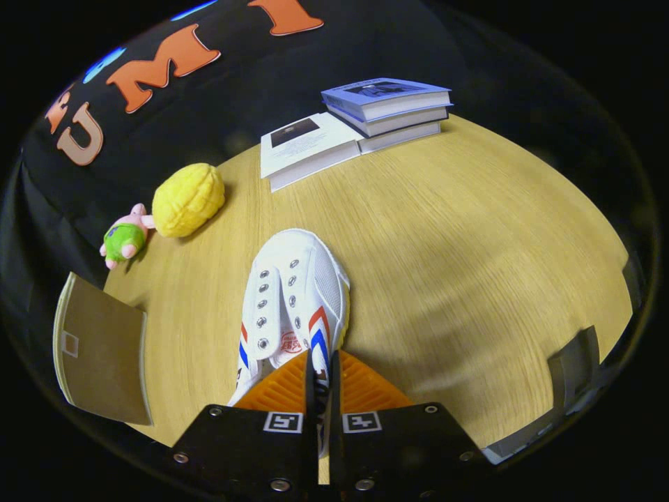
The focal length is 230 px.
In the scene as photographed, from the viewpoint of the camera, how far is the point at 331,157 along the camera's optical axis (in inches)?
13.17

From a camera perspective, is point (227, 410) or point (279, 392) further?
point (279, 392)

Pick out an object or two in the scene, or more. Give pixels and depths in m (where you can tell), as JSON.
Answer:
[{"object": "bare wooden table", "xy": [465, 231], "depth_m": 0.202}, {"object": "yellow plush", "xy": [187, 199], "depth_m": 0.316}, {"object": "white sneaker", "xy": [292, 293], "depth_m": 0.152}, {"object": "small pink-and-green toy", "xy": [124, 238]}]

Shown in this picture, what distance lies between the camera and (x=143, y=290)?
34.8 cm

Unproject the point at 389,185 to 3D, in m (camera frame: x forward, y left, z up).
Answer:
(0.274, -0.071, 0.095)

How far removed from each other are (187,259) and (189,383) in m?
0.240

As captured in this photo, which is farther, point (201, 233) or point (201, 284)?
point (201, 233)

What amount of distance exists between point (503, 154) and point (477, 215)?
0.558ft

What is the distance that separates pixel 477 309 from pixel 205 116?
2.713 feet

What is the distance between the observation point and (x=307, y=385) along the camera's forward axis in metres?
0.091

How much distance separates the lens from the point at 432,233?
0.704 feet

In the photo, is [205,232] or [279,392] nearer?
[279,392]

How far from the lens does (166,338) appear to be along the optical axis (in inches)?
9.83

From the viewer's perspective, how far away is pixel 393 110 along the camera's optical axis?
26.6cm

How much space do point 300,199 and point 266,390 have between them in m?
0.283

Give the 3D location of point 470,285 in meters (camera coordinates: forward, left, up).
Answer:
(0.170, -0.117, -0.033)

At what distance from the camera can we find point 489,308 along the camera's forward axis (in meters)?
0.152

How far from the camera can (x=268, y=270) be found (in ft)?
0.573
